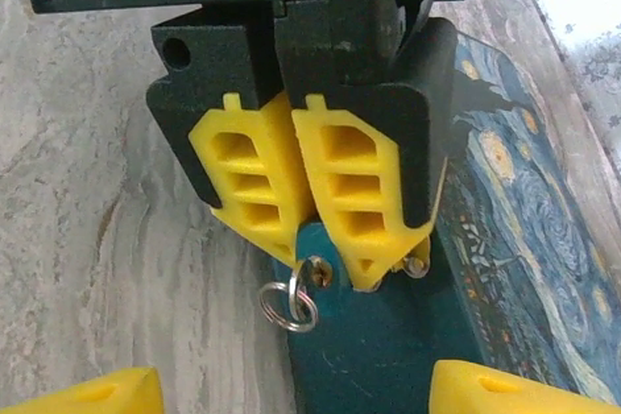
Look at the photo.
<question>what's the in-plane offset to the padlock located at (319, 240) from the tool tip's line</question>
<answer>Right by 0.6 cm, then up by 0.7 cm</answer>
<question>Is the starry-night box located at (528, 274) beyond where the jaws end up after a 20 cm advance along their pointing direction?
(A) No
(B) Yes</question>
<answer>A</answer>
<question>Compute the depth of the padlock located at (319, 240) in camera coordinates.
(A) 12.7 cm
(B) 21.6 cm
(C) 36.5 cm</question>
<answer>A</answer>
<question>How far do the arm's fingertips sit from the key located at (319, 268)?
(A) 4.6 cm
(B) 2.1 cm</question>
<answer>A</answer>
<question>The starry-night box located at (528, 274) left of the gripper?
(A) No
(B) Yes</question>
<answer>A</answer>
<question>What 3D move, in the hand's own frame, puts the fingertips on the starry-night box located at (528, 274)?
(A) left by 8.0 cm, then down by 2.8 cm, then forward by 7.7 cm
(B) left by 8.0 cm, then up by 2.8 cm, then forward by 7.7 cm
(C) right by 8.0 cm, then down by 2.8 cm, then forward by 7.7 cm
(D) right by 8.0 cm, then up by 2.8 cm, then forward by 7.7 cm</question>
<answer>C</answer>
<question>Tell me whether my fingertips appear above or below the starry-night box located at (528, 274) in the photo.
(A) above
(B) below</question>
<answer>B</answer>
